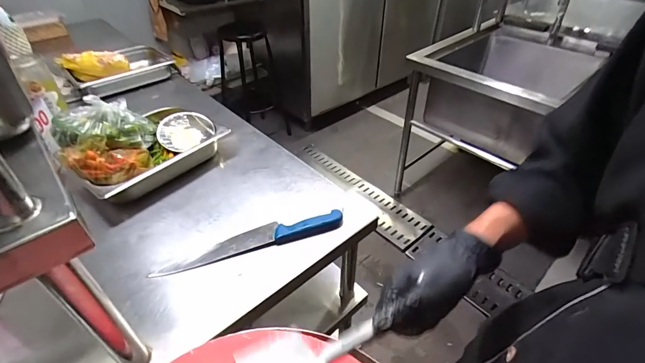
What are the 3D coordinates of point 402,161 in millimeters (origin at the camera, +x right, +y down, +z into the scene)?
(437, -107, 1867)

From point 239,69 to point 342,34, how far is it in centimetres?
73.3

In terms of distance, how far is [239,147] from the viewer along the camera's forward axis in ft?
2.895

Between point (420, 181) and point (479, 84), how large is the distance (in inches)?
34.80

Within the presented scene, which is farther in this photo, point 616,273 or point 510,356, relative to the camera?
point 510,356

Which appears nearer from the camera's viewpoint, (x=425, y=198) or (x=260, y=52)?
(x=425, y=198)

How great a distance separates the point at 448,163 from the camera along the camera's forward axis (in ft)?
7.131

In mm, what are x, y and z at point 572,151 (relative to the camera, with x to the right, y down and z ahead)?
(253, -31, 345)

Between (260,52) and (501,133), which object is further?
(260,52)

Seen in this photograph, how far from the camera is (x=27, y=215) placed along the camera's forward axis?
0.977ft

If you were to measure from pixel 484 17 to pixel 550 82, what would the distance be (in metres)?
0.476

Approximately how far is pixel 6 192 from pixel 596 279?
489 millimetres

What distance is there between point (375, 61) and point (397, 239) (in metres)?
1.548

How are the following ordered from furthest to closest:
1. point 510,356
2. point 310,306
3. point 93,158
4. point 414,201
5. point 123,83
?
point 414,201
point 123,83
point 310,306
point 93,158
point 510,356

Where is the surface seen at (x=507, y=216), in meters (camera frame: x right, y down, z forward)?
(0.194, 0.037, 0.358)

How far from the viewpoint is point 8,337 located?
0.598m

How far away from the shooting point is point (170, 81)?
4.012 ft

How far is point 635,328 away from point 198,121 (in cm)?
87.6

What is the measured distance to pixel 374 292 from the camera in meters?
1.472

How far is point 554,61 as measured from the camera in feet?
5.238

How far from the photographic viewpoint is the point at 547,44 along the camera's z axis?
65.03 inches

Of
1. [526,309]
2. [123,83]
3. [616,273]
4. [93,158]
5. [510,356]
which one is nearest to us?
[616,273]

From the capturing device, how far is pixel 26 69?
856 mm
